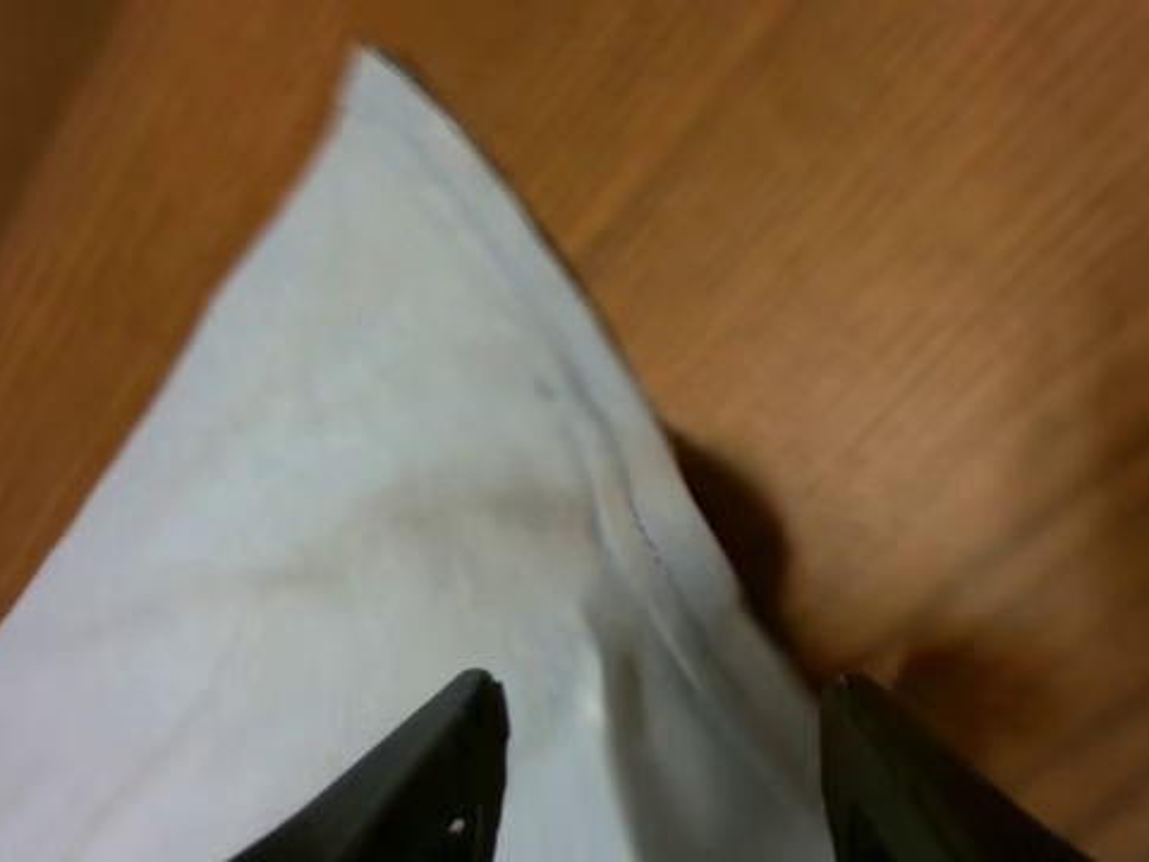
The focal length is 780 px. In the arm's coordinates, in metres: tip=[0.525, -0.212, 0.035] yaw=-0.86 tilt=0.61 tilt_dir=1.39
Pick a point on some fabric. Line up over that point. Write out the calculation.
Fabric: pixel (388, 513)
Where the gripper would land: (757, 640)
Error right in the image ≈ -0.083 m
Error up in the image ≈ 0.017 m
Image right, in the arm's axes = (cos(yaw), sin(yaw)) = (cos(-0.86), sin(-0.86)) = (0.652, -0.758)
Image up, in the arm's axes = (-sin(yaw), cos(yaw)) = (0.758, 0.652)
Move = error right × image right + error up × image up = -0.083 × (0.652, -0.758) + 0.017 × (0.758, 0.652) = (-0.041, 0.074) m
Target = tip + move = (0.525, -0.212) + (-0.041, 0.074) = (0.484, -0.138) m
Length of the move = √((-0.041)² + 0.074²) = 0.085 m
Lined up already (within 0.02 m)? 0.085 ≥ 0.02, so no
